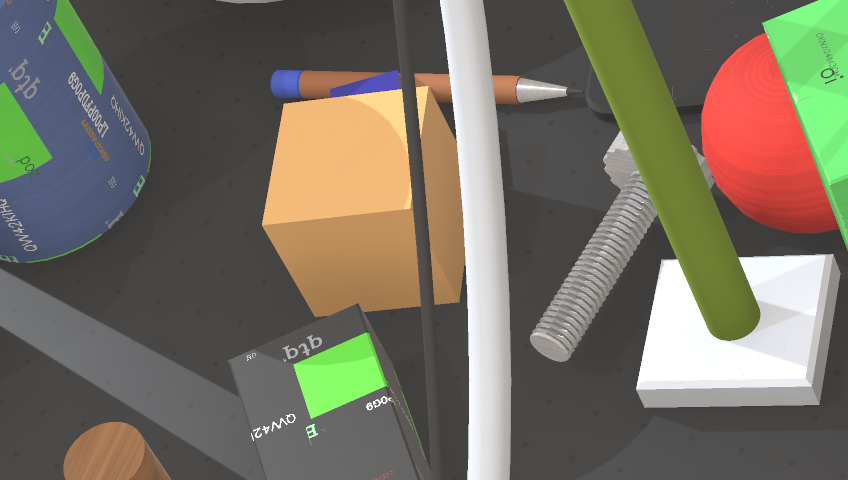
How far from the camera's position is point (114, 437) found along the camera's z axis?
115.4 centimetres

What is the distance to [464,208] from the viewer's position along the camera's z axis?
0.96 metres

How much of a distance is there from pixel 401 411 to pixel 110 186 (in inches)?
7.00

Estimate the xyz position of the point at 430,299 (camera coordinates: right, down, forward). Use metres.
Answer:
(0.002, 0.016, 0.917)

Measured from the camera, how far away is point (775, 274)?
118.7 cm

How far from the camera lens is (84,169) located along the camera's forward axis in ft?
4.24

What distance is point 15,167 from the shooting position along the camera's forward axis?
1.27 metres

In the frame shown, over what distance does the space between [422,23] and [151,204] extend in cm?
12.6

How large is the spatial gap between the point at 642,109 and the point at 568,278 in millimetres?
132

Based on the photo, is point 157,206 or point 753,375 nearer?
point 753,375

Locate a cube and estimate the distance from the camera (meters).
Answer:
(363, 202), 1.213 meters

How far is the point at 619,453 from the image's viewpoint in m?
1.18

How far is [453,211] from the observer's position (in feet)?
4.10

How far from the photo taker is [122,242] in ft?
4.32

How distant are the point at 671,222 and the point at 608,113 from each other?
147mm

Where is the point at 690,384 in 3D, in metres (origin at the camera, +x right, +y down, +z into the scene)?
(0.090, 0.049, 1.171)

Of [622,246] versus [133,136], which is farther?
[133,136]

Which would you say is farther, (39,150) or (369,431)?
(39,150)
